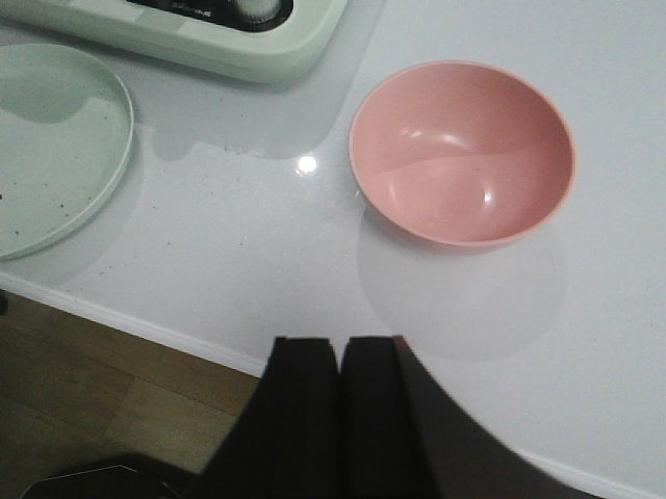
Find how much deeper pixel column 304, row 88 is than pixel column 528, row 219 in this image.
Around 99 mm deeper.
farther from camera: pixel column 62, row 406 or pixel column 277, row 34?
Pixel column 62, row 406, it's more distant.
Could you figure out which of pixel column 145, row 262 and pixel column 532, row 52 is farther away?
pixel column 532, row 52
